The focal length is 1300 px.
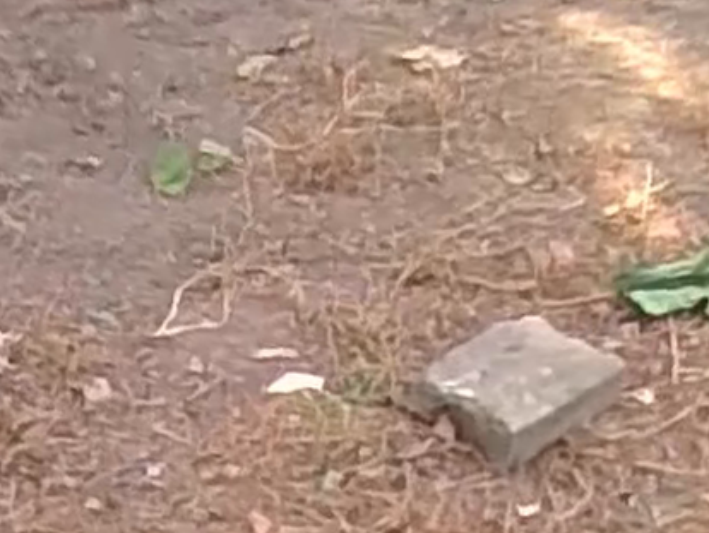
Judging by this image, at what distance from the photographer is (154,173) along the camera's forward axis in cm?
164.0

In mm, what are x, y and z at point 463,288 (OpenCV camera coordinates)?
(115, 24, 1397)

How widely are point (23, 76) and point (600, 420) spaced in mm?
992

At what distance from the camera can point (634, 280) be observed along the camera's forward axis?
1.386 metres

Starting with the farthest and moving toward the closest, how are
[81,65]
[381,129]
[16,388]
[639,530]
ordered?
[81,65], [381,129], [16,388], [639,530]

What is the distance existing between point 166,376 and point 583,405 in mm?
414

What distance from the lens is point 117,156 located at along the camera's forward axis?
5.531 ft

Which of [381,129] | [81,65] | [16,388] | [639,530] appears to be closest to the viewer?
[639,530]

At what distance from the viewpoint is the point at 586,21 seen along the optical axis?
181.8 cm

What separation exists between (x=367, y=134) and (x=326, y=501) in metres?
0.522

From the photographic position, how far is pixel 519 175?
1587mm

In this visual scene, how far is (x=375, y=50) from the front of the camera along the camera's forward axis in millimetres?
1764

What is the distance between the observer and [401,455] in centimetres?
121.0

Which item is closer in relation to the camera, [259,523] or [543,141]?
[259,523]

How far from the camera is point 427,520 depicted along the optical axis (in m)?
1.155

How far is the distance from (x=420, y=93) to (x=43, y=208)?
0.497 m

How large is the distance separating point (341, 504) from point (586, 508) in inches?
8.51

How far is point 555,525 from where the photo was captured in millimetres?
1156

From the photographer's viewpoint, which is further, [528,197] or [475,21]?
[475,21]

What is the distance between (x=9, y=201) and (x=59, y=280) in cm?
19.1

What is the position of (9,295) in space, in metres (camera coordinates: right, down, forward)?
(-0.386, 0.032, 1.423)

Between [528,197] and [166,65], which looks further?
[166,65]

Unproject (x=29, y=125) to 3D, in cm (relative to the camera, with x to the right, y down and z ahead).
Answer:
(-44.4, -19.3, 175.4)
